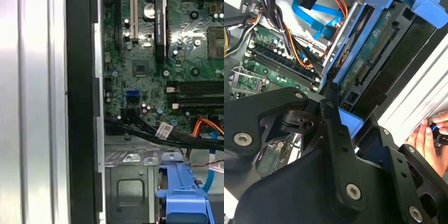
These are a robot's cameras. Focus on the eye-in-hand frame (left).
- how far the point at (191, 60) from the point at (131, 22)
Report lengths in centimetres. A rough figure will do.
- approx 9 cm
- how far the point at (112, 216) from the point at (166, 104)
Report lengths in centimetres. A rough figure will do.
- approx 17 cm
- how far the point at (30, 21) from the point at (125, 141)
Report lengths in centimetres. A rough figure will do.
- approx 21 cm
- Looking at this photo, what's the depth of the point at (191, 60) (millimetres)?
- I'd say 396 mm.
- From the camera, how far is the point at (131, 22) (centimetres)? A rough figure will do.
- About 40 cm from the camera.
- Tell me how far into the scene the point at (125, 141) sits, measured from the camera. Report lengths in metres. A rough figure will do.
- Its depth is about 0.41 m.
